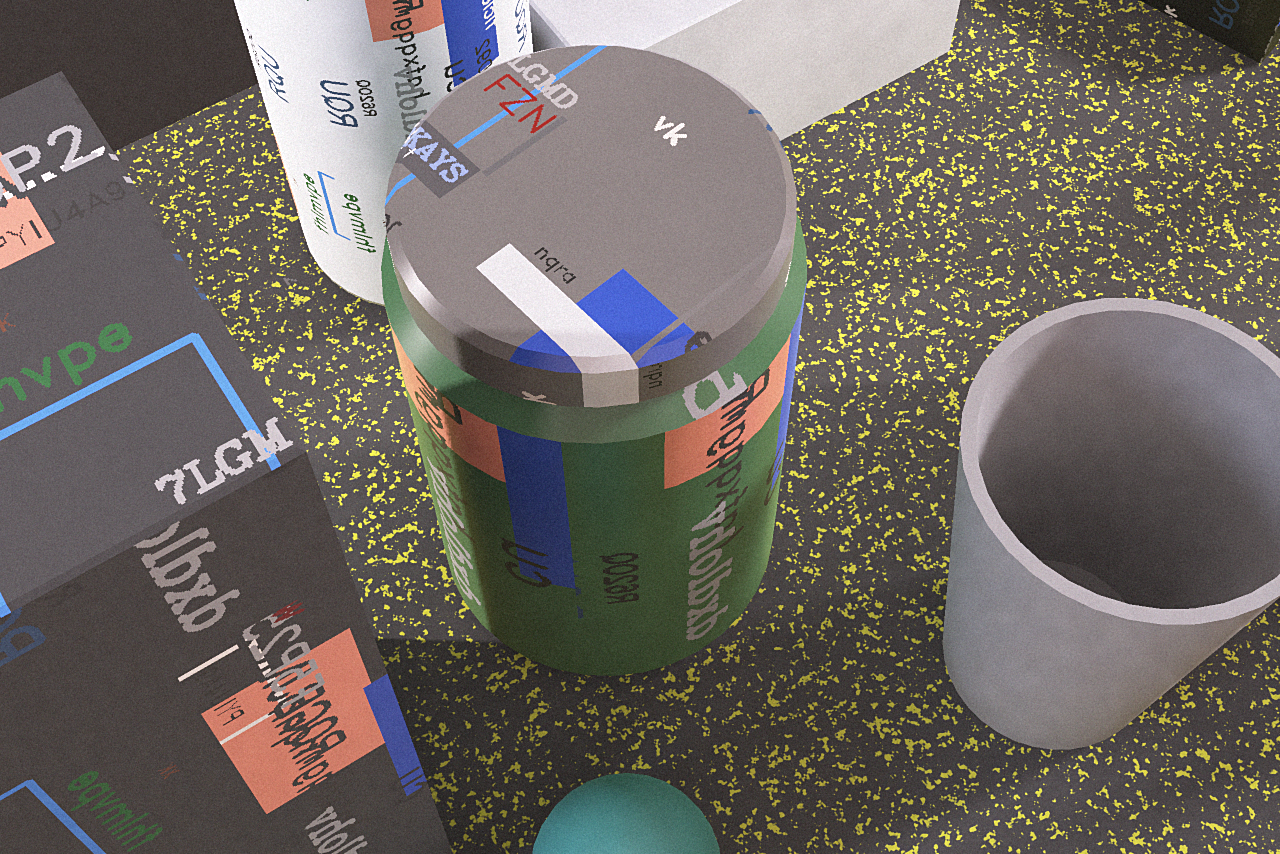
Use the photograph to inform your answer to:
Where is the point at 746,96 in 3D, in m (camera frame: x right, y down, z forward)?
(0.028, -0.088, 0.448)

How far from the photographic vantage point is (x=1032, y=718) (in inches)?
14.46

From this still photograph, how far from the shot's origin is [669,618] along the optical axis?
367 mm

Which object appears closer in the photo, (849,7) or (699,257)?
(699,257)

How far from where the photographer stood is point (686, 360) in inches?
11.25

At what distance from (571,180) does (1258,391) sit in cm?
14.1

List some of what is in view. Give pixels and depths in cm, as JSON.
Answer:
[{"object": "jar", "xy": [598, 347], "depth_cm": 28.2}]

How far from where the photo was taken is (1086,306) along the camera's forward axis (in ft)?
1.090

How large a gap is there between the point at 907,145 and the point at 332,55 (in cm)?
18.1

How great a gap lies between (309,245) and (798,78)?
138mm

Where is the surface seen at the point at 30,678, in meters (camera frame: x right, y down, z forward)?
(-0.074, 0.030, 0.204)

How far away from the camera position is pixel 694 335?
28.3 centimetres

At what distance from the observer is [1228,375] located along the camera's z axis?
335 mm

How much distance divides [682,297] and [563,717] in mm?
139

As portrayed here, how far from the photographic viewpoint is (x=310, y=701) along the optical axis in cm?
25.4

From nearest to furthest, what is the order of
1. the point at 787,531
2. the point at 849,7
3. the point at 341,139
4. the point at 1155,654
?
1. the point at 1155,654
2. the point at 341,139
3. the point at 787,531
4. the point at 849,7

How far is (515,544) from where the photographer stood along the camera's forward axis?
0.339 metres

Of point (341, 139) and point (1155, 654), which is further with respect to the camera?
point (341, 139)
